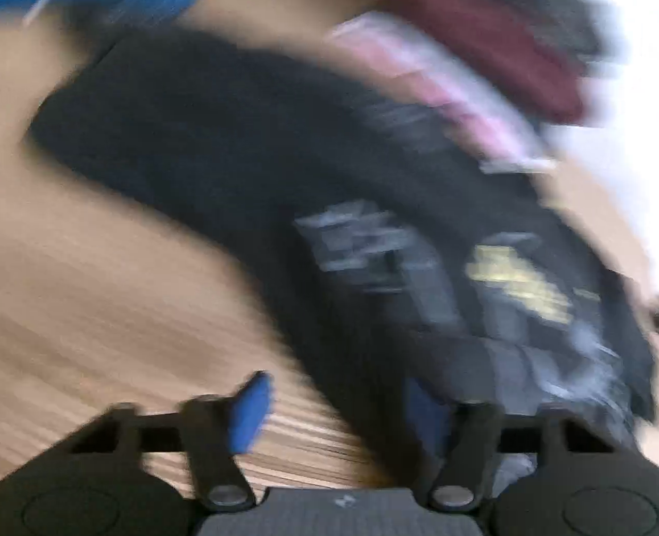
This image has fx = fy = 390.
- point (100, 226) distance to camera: 228mm
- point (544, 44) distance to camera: 349mm
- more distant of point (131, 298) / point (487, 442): point (131, 298)
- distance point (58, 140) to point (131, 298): 136mm
